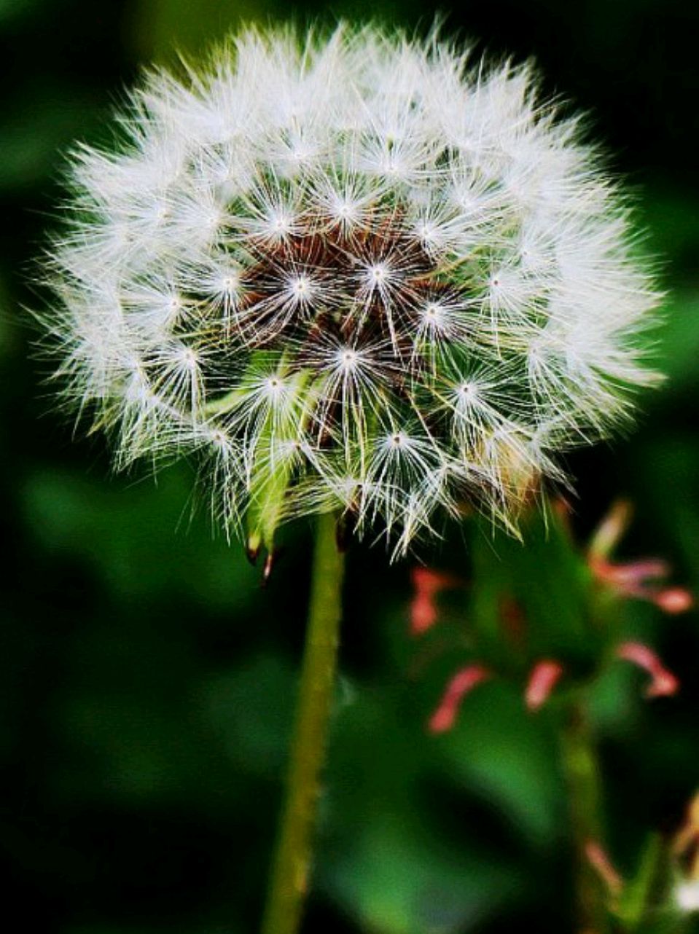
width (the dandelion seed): 5 centimetres
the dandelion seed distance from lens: 15 centimetres
